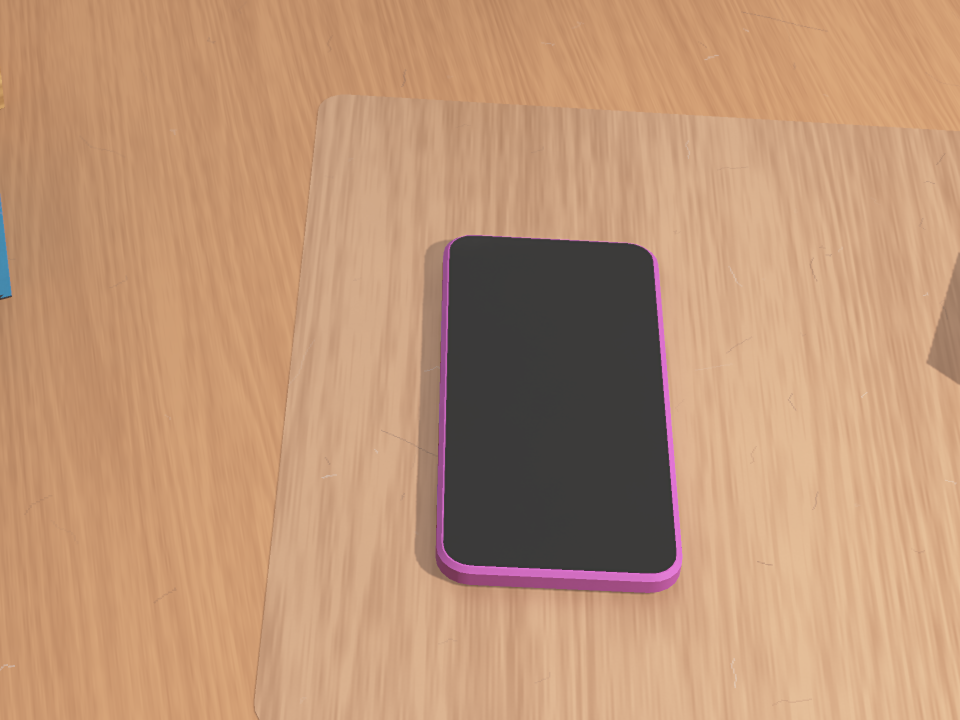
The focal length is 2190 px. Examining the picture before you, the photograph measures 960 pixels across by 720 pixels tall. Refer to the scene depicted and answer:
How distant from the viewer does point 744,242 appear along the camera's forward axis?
78.1 centimetres

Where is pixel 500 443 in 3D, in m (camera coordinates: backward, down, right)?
(-0.690, 0.026, 0.006)

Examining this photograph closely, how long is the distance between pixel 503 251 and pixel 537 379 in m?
0.063

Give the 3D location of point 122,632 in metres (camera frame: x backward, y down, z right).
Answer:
(-0.638, 0.079, -0.104)

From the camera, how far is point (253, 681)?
0.628m

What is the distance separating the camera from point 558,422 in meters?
0.699

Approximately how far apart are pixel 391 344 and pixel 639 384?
3.32 inches

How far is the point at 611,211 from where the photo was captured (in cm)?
78.9

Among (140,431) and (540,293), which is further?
(540,293)

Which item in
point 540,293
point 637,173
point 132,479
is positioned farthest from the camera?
point 637,173

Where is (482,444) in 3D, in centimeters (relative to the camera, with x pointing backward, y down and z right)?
(-68.9, 2.7, 0.1)

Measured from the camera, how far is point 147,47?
2.761 ft

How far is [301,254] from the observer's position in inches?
29.98

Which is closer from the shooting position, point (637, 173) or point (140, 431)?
point (140, 431)

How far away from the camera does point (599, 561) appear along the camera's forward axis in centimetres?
65.8

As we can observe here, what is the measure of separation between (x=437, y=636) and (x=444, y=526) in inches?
1.45

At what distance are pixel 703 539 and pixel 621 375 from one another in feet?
0.221

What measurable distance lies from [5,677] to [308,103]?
0.282 metres

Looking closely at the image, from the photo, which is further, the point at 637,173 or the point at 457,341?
the point at 637,173

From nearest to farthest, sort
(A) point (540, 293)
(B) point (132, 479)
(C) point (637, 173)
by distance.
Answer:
(B) point (132, 479) → (A) point (540, 293) → (C) point (637, 173)

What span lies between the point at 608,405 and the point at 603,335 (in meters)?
0.033

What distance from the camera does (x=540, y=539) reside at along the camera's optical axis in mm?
662

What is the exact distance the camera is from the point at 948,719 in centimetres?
63.4
